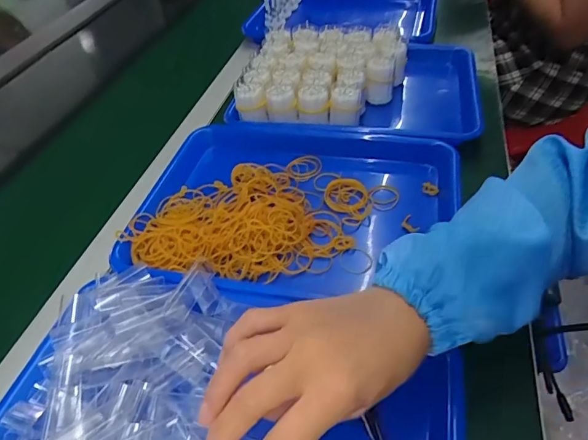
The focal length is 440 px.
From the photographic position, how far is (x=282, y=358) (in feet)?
0.833

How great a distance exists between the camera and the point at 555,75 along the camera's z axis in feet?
2.964

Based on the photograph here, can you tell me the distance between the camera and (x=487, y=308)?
274mm

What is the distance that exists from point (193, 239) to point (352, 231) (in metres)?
0.161

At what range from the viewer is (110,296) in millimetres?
376

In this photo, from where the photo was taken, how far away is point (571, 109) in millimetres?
955

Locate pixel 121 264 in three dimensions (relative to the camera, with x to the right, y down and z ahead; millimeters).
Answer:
(-163, 42, 414)

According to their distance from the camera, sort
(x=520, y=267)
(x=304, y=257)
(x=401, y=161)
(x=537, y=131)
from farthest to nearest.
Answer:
1. (x=537, y=131)
2. (x=401, y=161)
3. (x=304, y=257)
4. (x=520, y=267)

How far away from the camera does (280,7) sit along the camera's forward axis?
32.64 inches

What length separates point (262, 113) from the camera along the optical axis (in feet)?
1.866

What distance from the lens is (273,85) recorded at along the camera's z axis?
0.563 metres

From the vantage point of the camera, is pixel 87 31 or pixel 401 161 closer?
pixel 401 161

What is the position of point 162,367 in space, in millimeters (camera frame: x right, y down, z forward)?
(-101, 113, 336)

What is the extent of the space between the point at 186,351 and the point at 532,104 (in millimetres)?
919

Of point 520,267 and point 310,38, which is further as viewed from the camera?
point 310,38

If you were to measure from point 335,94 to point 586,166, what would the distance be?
0.994 ft

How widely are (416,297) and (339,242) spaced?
0.165m

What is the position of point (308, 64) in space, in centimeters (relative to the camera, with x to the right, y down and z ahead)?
(1.9, -20.9, 58.8)

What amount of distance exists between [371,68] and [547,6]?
0.690m

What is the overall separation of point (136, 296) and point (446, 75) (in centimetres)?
54.9

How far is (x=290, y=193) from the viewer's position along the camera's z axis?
0.495 meters

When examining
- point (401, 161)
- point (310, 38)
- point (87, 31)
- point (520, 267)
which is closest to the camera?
point (520, 267)

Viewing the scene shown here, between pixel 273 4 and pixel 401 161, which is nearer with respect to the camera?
pixel 401 161
